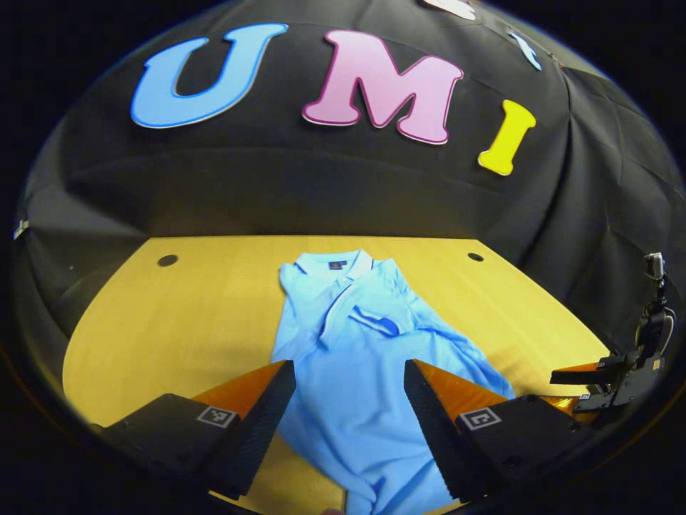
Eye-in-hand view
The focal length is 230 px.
| foreground pick, the shirt at 354,343 vs pixel 357,185 | The shirt at 354,343 |
| nearer to lens (pixel 204,397 / pixel 415,345) | Pixel 204,397 |
| camera range gap pixel 362,325 over pixel 366,412 | 12 cm |
